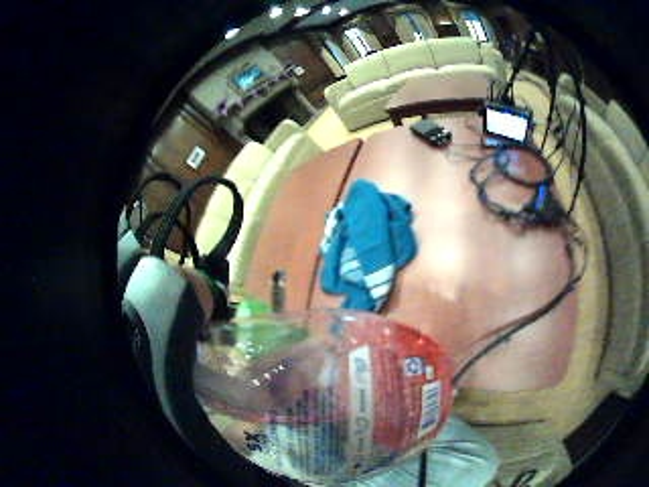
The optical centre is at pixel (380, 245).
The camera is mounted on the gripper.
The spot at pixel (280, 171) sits 100.0cm from the camera.
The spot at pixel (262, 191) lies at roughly 89.3cm from the camera.
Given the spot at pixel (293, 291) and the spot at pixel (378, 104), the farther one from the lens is the spot at pixel (378, 104).
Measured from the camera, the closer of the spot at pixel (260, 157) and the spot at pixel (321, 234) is the spot at pixel (321, 234).
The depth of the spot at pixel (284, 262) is 47.7cm.
